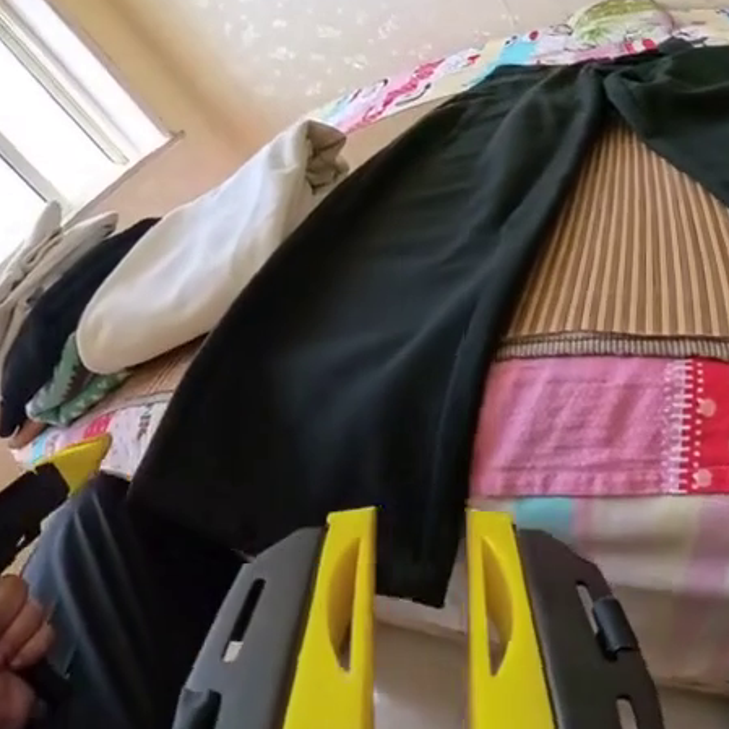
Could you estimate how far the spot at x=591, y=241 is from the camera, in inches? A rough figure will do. That's 11 inches.
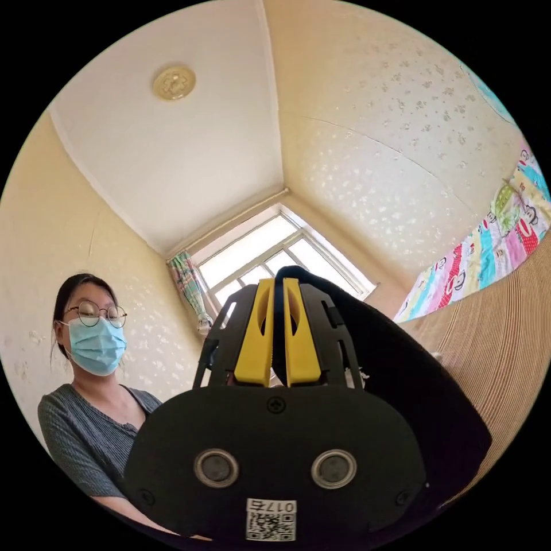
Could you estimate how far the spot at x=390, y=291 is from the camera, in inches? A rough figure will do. That's 68 inches.
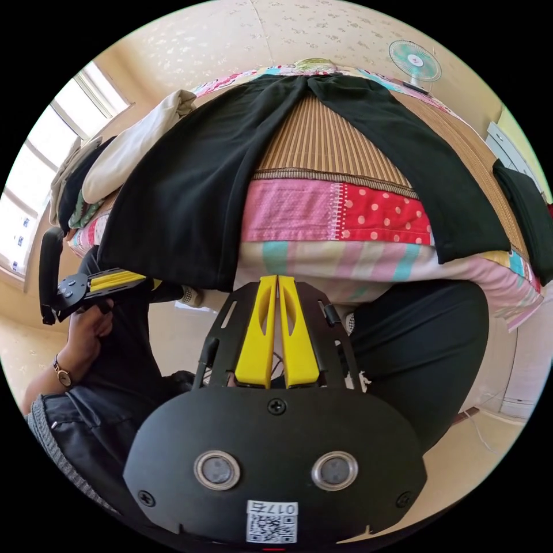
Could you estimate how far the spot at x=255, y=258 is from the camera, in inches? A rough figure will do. That's 8 inches.
